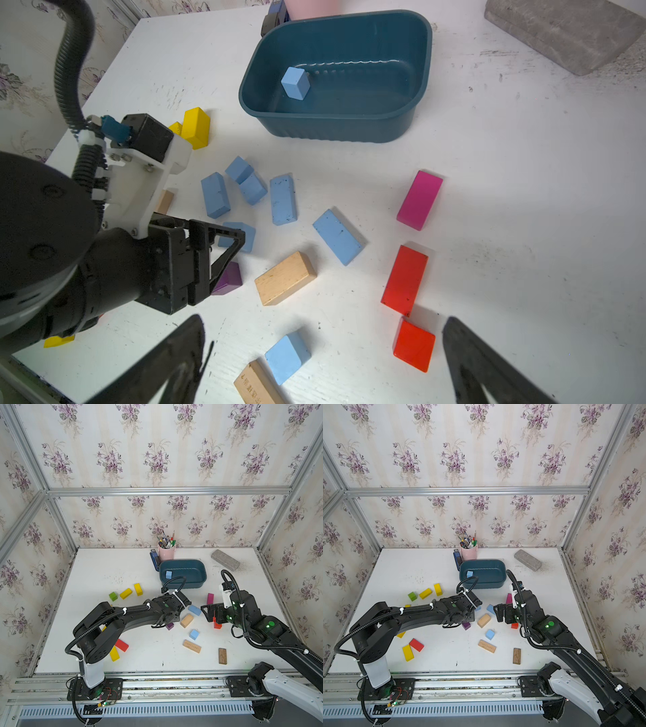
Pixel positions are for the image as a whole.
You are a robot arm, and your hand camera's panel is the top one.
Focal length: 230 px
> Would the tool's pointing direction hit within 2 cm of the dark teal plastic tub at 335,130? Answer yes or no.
No.
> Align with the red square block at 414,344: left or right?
For the red square block at 414,344, it's right.
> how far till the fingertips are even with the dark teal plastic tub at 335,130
235 mm.
